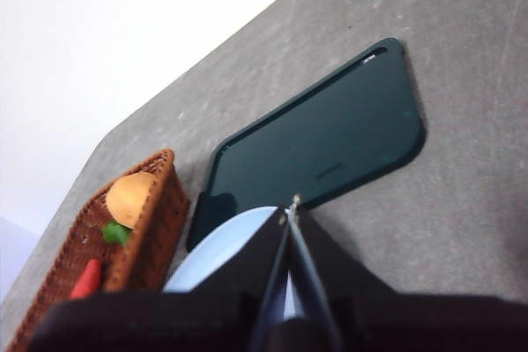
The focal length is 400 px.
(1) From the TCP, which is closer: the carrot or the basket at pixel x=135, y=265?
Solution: the basket
